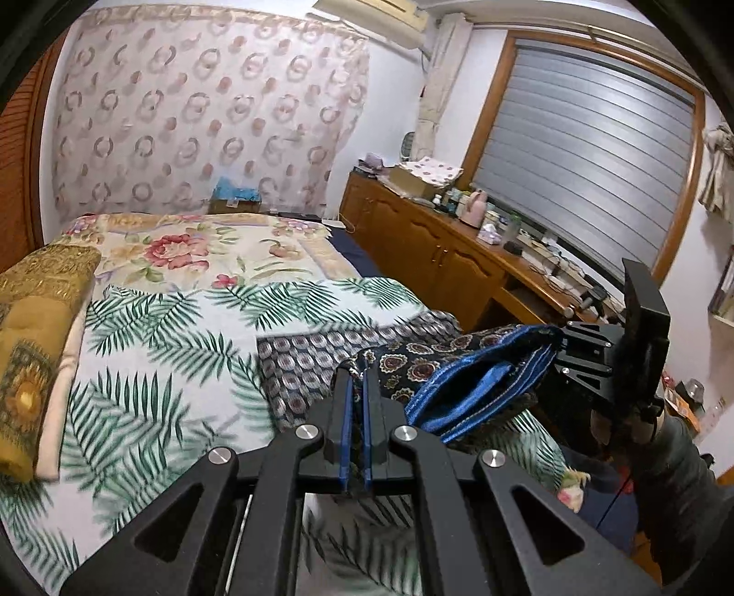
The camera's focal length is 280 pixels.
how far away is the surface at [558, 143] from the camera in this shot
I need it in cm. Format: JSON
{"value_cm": 118.8}
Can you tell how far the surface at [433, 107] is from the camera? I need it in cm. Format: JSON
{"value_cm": 171.0}
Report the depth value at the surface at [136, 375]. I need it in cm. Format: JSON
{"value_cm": 22.0}
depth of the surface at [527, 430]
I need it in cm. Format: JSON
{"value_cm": 31.7}
